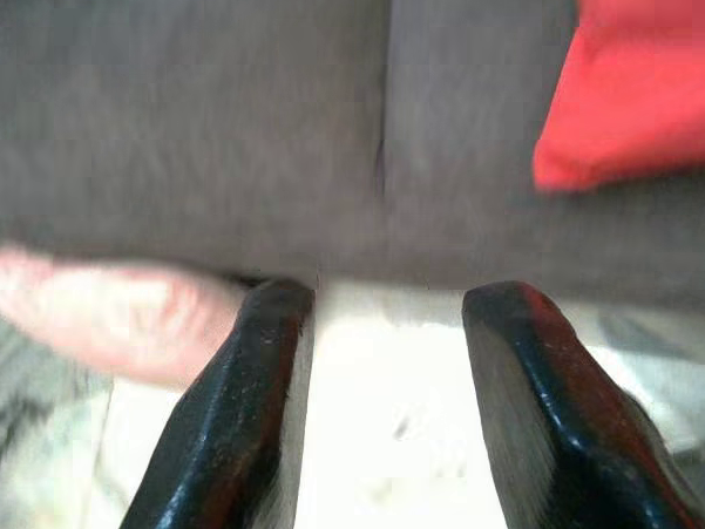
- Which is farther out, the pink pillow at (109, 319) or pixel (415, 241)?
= pink pillow at (109, 319)
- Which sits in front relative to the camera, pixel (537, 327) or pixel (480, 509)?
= pixel (537, 327)
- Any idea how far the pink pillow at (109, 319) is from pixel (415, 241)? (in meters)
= 0.397
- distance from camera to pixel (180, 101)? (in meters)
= 0.363
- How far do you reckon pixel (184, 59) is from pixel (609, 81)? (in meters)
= 0.295
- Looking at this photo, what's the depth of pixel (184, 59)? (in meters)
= 0.362
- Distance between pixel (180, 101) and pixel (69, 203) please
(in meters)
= 0.164
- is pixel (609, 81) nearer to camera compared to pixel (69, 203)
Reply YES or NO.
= YES
